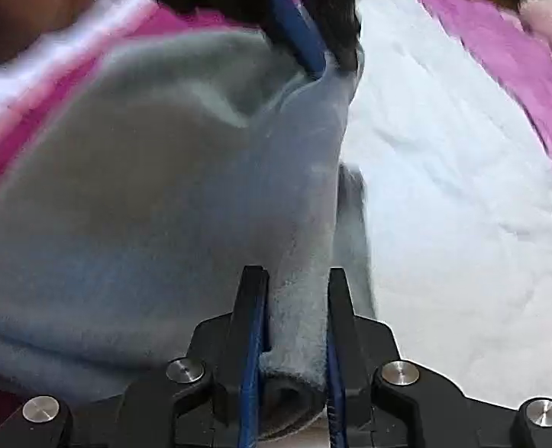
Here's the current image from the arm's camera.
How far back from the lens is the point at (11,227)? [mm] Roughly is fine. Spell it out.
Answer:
One hundred sixty-four millimetres.
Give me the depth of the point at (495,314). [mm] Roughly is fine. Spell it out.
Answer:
Two hundred sixty-two millimetres.
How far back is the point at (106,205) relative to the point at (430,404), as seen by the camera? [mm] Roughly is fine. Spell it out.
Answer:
Ninety-eight millimetres.
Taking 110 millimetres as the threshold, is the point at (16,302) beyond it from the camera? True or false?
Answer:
True.
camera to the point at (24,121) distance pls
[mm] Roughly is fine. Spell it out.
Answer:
Two hundred seventy-two millimetres.
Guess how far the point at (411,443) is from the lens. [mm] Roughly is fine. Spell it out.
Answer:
Sixty-nine millimetres.
